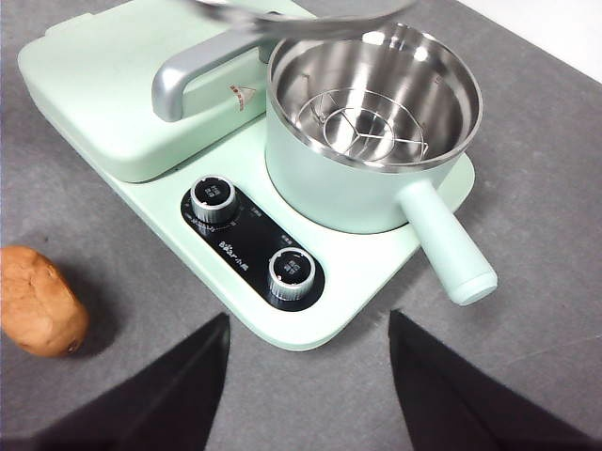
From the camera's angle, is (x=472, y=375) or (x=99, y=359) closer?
(x=472, y=375)

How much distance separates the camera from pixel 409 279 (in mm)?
393

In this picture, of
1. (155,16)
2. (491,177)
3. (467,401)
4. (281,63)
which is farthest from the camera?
(491,177)

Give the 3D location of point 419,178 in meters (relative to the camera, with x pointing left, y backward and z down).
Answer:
(-0.074, -0.285, -0.031)

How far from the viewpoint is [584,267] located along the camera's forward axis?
0.425 metres

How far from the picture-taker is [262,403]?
12.59 inches

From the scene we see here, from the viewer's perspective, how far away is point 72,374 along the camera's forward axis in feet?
1.032

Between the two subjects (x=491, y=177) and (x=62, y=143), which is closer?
(x=62, y=143)

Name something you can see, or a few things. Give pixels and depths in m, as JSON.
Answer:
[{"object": "potato", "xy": [38, 301], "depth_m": 0.294}, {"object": "steamer", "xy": [372, 131], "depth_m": 0.366}]

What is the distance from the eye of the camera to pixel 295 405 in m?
0.322

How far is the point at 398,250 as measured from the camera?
1.115 ft

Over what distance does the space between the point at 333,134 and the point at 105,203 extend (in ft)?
0.717

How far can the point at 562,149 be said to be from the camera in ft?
1.684

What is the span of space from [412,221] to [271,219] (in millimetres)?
111

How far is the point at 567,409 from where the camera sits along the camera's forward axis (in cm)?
34.6

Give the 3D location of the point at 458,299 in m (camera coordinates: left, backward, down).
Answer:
(-0.093, -0.263, 0.047)

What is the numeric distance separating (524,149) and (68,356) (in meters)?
0.510

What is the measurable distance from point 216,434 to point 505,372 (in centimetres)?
23.8
